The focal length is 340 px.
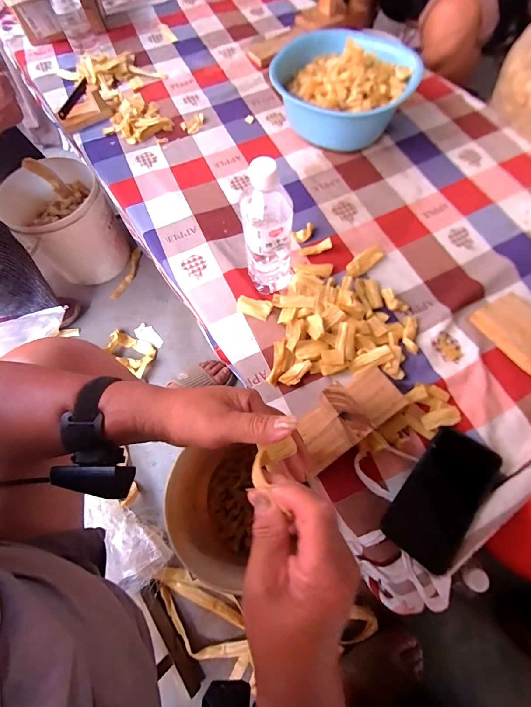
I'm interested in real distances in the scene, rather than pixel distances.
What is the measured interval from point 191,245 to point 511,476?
0.58 metres

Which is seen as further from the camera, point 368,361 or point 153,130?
point 153,130

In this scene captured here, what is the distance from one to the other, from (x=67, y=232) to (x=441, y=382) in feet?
2.92

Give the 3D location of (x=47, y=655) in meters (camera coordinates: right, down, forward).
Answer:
(-0.147, 0.203, 0.230)

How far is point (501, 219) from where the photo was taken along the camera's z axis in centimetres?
58.5

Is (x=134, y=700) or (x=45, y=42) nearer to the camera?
(x=134, y=700)

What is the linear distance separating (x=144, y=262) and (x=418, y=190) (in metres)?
0.78

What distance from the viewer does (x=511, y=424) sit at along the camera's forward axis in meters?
0.44

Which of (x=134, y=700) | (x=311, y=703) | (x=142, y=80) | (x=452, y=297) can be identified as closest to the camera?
(x=311, y=703)

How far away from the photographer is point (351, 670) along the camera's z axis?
0.58m

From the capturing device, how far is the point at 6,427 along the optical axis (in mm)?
292

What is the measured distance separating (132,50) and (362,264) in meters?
0.85

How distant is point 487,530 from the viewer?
14.85 inches

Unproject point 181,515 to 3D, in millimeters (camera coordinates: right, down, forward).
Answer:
(-139, 270, 562)

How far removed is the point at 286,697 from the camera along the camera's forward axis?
7.92 inches

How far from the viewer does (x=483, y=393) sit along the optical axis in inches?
18.18

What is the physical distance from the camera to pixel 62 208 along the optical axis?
95.4 cm

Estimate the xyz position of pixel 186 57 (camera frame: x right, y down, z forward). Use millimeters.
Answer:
(-194, -725, 815)

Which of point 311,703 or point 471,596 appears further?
point 471,596

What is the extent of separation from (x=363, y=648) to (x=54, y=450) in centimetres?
64.8

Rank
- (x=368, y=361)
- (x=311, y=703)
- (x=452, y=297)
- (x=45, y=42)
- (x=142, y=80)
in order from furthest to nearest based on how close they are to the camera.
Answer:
1. (x=45, y=42)
2. (x=142, y=80)
3. (x=452, y=297)
4. (x=368, y=361)
5. (x=311, y=703)

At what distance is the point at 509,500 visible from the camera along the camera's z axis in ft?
1.28

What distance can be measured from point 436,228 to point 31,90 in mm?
1321
